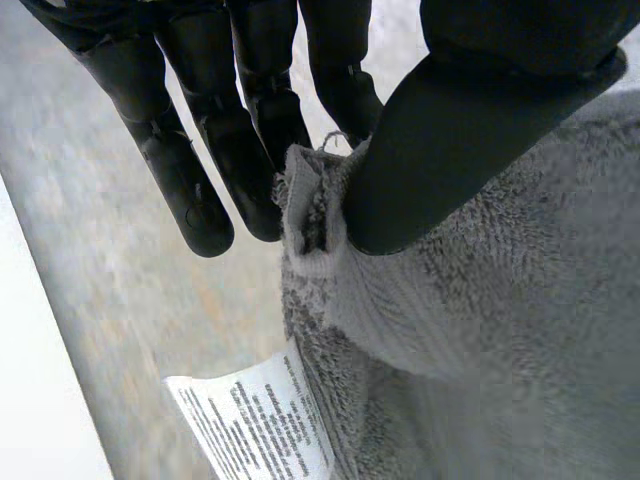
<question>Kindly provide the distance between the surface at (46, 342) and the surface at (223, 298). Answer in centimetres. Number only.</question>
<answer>26.9</answer>
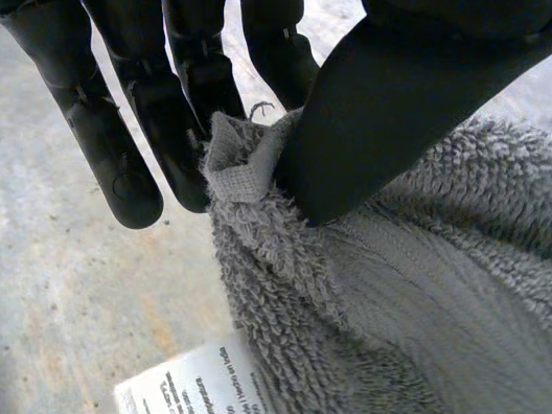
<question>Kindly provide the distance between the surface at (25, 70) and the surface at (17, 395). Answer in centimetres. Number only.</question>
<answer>60.9</answer>
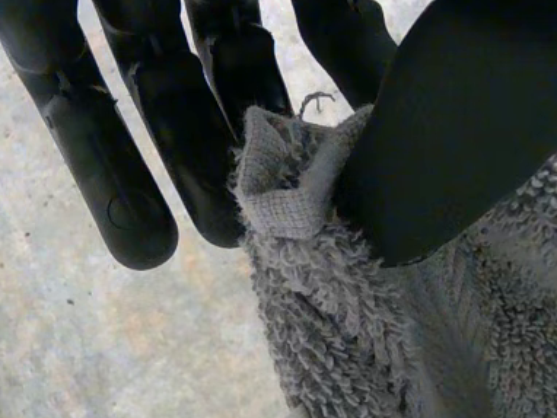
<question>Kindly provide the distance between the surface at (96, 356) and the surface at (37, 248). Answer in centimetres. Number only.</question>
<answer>14.2</answer>
